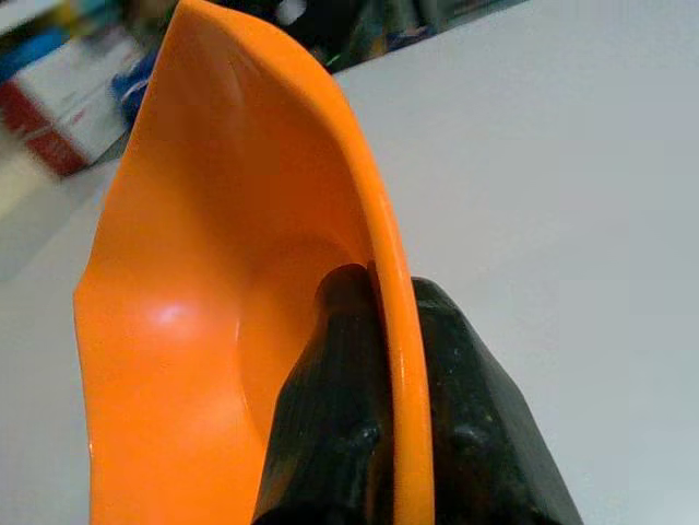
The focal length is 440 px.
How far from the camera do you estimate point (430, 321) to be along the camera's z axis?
66 mm

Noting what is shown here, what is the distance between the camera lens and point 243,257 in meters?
0.15

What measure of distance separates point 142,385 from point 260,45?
148mm

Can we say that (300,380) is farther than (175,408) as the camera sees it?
No

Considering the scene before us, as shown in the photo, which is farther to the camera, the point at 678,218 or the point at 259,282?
the point at 678,218

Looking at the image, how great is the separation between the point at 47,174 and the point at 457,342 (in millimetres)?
1049

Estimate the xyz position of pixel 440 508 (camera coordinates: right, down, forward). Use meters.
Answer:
(0.012, 0.032, 0.057)

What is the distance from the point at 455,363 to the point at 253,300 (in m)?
0.11

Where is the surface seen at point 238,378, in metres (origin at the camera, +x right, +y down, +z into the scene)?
(-0.042, 0.045, 0.167)

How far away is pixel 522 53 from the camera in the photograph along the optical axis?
41.4cm

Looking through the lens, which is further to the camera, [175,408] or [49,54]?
[49,54]

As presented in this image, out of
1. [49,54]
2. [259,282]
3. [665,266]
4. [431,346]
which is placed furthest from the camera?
[49,54]

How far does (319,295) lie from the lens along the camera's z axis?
80 mm

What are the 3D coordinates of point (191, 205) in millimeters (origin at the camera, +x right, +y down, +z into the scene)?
(-54, -18, 149)

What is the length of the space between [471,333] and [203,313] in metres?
0.13

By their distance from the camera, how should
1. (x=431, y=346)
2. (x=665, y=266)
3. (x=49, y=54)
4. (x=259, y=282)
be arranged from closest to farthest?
(x=431, y=346) < (x=259, y=282) < (x=665, y=266) < (x=49, y=54)

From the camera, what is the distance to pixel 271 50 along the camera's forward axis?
0.07 m

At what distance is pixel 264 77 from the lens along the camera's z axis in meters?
0.08

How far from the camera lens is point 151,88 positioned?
0.12 meters

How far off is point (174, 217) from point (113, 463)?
9.6cm

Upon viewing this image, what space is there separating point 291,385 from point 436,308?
0.03 m

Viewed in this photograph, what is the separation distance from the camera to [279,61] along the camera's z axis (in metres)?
0.07

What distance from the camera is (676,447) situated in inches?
6.36
